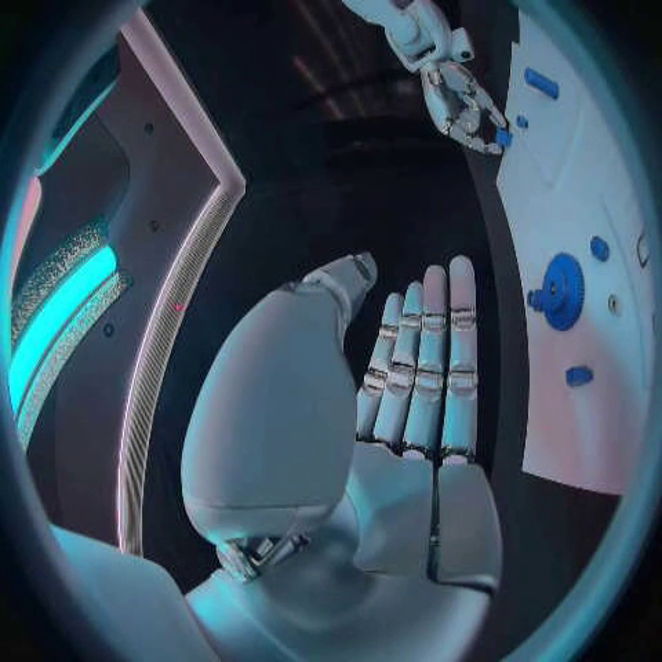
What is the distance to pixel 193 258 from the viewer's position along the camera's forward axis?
112.2 centimetres

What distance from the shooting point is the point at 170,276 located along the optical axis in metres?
0.97

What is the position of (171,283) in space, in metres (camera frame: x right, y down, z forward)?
(-1.098, -0.258, 0.981)

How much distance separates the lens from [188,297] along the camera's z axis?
42.41 inches

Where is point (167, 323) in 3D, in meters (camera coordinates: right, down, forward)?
(-1.087, -0.039, 0.947)

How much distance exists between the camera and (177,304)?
1009mm

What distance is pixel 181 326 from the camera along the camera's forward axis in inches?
40.87

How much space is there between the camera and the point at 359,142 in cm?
104.7

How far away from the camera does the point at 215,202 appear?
4.226 feet

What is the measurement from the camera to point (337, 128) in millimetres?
1019

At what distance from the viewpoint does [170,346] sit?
951 mm
